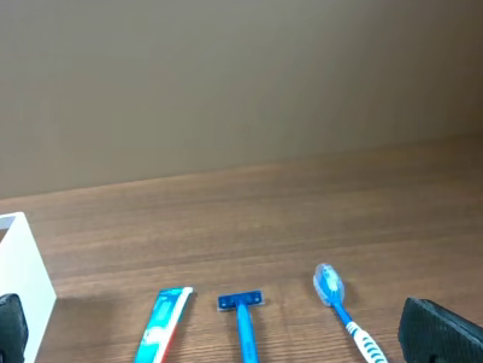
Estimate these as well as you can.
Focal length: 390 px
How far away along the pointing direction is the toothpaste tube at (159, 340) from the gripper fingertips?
About 15.3 centimetres.
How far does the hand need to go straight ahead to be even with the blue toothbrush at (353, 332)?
15.7 centimetres or so.
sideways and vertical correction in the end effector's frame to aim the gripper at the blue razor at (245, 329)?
Shift 1.7 centimetres right and 17.4 centimetres down.
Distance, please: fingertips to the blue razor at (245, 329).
23.7 centimetres in a straight line.
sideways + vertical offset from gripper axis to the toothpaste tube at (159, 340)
It's 5.1 centimetres left and 17.9 centimetres down.
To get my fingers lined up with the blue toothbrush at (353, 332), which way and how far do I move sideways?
10.3 centimetres right or so.
